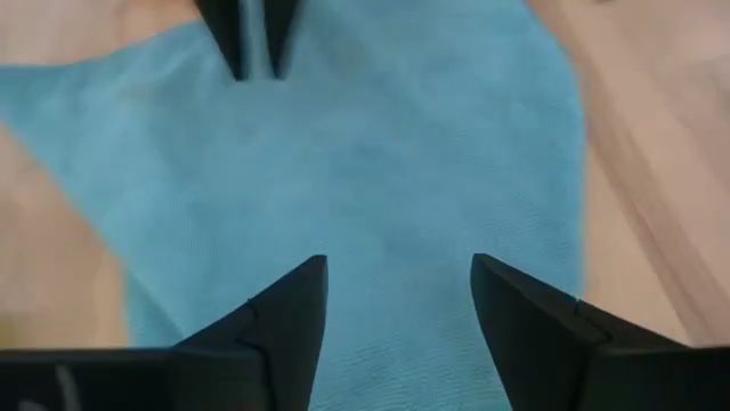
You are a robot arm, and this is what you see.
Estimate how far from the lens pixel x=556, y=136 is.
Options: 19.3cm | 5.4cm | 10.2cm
19.3cm
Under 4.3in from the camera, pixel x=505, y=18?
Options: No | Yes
No
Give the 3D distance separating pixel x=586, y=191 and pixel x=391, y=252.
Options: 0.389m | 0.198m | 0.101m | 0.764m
0.101m
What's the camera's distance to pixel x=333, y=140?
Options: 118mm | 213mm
213mm
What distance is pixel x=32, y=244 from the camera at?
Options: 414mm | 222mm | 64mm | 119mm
222mm
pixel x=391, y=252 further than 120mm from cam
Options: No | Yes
Yes
